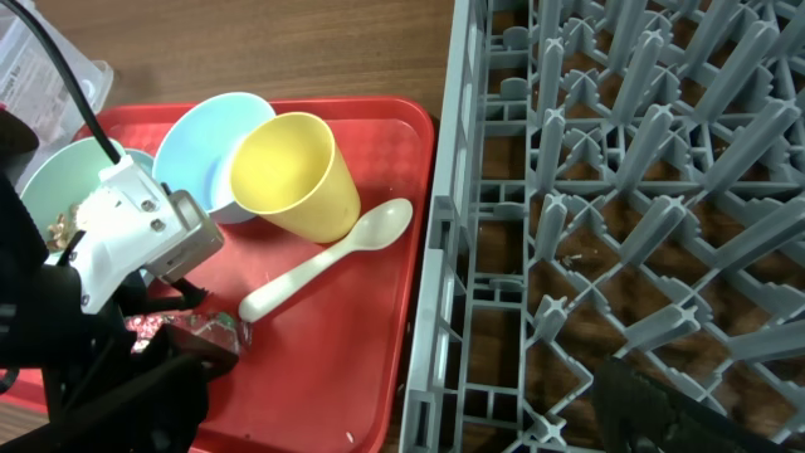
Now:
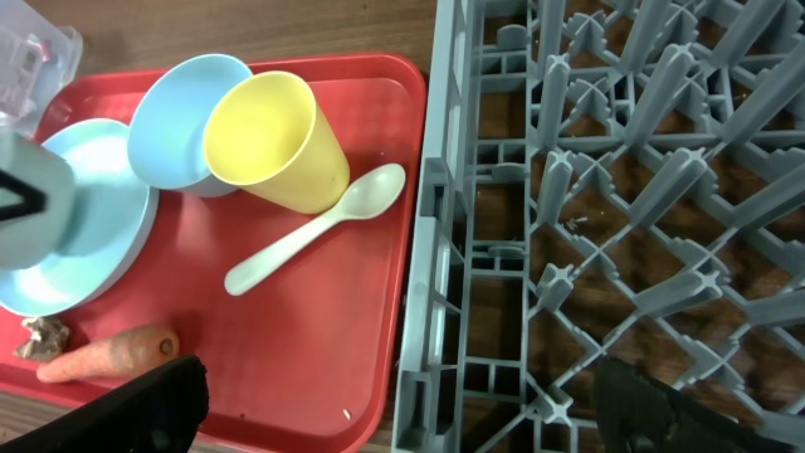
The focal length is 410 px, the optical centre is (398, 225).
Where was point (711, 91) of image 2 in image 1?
[693, 143]
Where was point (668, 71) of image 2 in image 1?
[652, 126]
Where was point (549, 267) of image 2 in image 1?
[545, 298]
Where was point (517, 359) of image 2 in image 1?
[515, 386]
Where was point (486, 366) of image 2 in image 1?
[485, 393]
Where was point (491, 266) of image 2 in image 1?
[491, 297]
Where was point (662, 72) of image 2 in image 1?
[647, 126]
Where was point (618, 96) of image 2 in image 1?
[609, 144]
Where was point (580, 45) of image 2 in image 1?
[575, 98]
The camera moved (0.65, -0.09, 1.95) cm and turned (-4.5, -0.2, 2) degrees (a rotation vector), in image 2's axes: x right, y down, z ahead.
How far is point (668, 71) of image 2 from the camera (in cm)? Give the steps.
Same point in image 1: (652, 126)
Lens distortion: small
With the camera's turn undone = (652, 126) rotated by (4.5, 0.2, -2) degrees = (656, 82)
Parallax in x = 656 − 668 = -12 px
Pixels from centre = 656 − 398 = 258 px
Depth = (focal length × move right − pixels from centre × move ahead) / parallax = (410 × 0.65 − 258 × 1.95) / (-12) = (266.5 − 503.1) / (-12) = -236.6 / (-12) = 19.7 cm
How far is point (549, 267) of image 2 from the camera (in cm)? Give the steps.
Same point in image 1: (545, 298)
Lens distortion: small
With the camera's turn undone = (545, 298) rotated by (4.5, 0.2, -2) degrees = (547, 260)
Parallax in y = 260 − 267 = -7 px, too small to triangulate
Depth ≈ 17.1 cm
